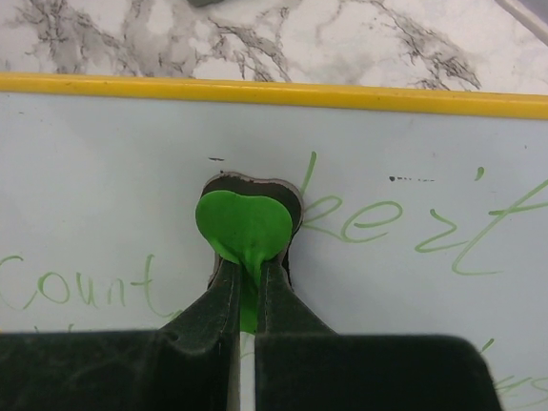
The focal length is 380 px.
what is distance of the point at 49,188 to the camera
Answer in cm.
16.7 centimetres
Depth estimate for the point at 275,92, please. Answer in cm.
12.1 centimetres
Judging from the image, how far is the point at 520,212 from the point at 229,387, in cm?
11.8 centimetres
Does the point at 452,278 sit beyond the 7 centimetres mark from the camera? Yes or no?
yes
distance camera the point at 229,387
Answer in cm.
6.5 centimetres
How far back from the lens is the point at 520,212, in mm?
130 millimetres
